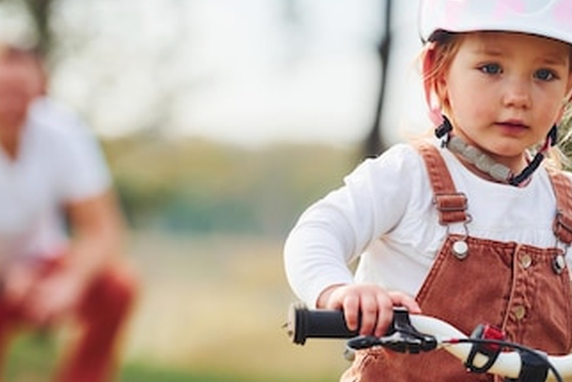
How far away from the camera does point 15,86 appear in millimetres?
6902

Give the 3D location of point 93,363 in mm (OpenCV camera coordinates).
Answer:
(-1042, 933, 7057)

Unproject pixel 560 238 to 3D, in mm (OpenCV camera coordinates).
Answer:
(542, 94, 2550)

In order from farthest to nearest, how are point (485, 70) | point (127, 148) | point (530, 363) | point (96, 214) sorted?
point (127, 148) > point (96, 214) > point (485, 70) > point (530, 363)

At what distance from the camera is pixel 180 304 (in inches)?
602

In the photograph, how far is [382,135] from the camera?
11.4 m

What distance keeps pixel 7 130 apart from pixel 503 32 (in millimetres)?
4964

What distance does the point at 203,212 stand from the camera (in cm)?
1557

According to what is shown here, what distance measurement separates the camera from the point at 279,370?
508 inches

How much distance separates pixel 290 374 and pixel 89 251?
617 cm

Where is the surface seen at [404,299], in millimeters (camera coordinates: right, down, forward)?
(191, 175, 2096)

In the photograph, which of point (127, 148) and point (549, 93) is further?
point (127, 148)

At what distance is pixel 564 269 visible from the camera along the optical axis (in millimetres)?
2547

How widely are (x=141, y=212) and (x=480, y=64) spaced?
39.4 ft

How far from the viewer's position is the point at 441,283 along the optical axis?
7.97ft

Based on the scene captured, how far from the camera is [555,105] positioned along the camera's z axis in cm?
254

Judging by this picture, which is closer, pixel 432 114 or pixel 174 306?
pixel 432 114

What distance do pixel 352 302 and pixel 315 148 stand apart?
12.4 metres

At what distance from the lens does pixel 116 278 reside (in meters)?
7.05

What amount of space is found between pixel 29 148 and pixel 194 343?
7173 millimetres

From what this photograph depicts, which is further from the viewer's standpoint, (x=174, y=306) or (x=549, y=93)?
(x=174, y=306)

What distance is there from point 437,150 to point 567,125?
70cm

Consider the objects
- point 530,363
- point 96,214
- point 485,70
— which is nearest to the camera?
point 530,363
